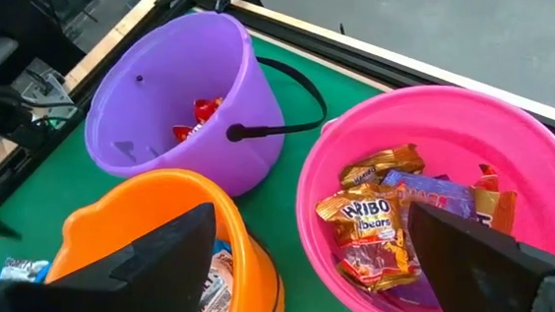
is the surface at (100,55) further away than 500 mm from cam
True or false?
True

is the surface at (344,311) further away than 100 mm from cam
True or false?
True

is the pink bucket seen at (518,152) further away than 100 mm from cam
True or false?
True

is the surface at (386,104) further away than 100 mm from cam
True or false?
True

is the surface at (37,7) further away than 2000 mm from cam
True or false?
False

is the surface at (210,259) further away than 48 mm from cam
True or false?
True

